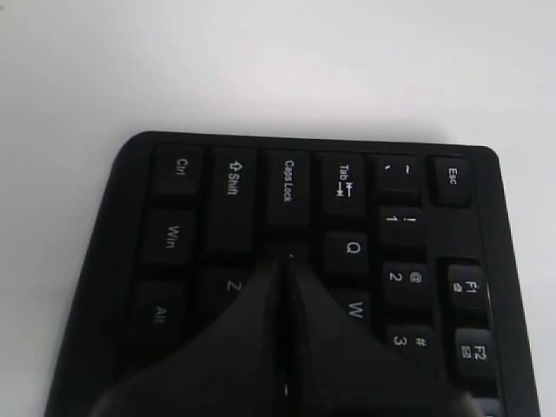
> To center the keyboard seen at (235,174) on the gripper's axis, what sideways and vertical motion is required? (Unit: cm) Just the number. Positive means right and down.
-1.5, -2.8
